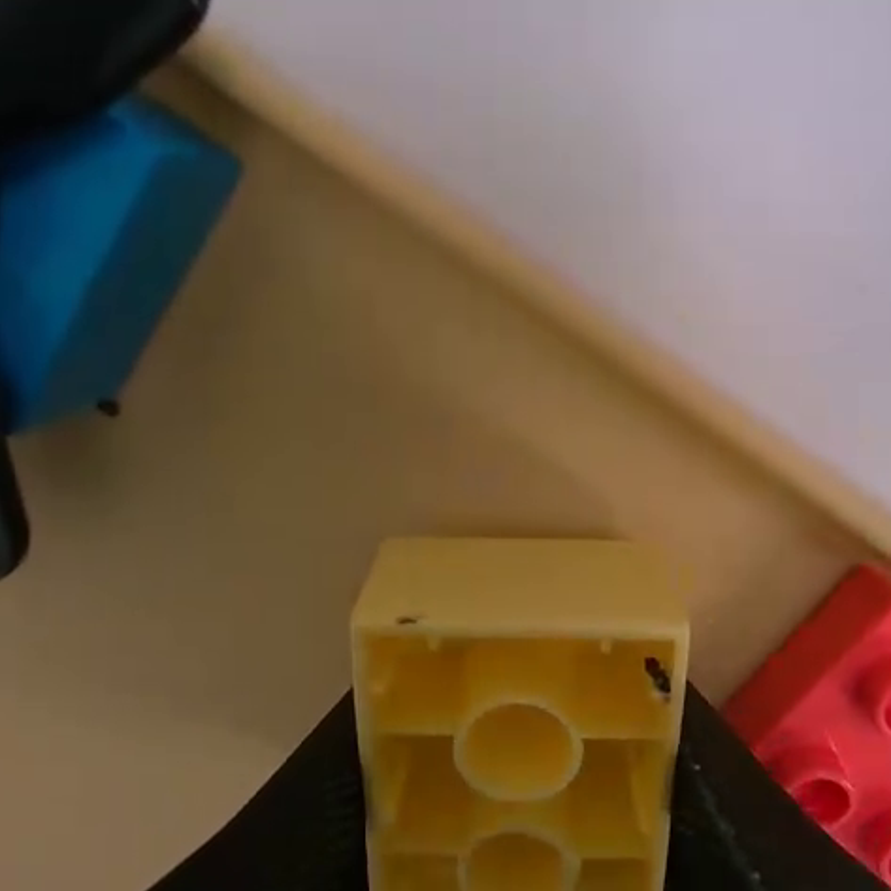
gripper line-up move for the hollow yellow plastic block @ <520, 590>: Right by 0 inches, up by 1 inch
Cam-frame end effector up/down to face the brown wooden tray @ <368, 407>: Up
the hollow yellow plastic block @ <520, 590> depth estimate: 3 inches
